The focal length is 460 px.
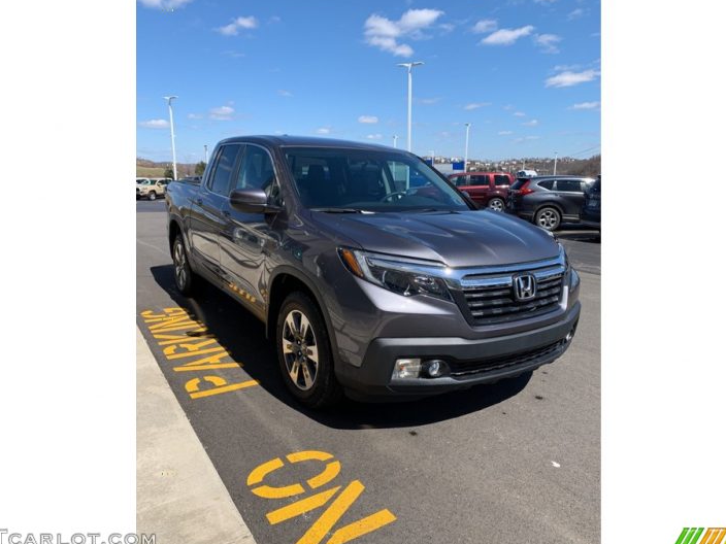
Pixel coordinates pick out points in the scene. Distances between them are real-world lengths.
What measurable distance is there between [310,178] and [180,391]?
1.80m

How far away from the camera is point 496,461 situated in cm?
253

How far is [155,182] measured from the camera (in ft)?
120

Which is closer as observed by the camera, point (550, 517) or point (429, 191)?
point (550, 517)

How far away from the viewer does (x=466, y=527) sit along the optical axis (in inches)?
80.9

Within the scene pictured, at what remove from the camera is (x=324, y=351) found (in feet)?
8.92

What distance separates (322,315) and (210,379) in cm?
132

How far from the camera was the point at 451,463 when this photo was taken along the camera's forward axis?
2509 millimetres

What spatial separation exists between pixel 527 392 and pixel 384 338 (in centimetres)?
154

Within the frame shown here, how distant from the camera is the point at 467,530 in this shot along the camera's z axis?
6.69ft

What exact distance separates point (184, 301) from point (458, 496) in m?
4.45

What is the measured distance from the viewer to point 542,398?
127 inches

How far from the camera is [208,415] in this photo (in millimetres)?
2981

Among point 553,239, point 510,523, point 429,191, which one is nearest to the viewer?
point 510,523

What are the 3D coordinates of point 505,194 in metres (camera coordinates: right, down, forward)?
(5.84, -3.20, 18.74)

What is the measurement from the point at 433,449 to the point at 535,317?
3.14 feet

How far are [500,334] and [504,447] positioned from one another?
70 centimetres

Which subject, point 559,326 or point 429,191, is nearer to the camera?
point 559,326

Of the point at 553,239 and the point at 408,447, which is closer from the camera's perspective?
the point at 408,447

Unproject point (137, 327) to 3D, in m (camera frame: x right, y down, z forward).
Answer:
(-2.27, 0.55, 4.67)

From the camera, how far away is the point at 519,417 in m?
2.97

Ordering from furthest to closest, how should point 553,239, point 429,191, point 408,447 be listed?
point 429,191, point 553,239, point 408,447

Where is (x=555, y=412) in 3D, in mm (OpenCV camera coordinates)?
(1272, 929, 3044)
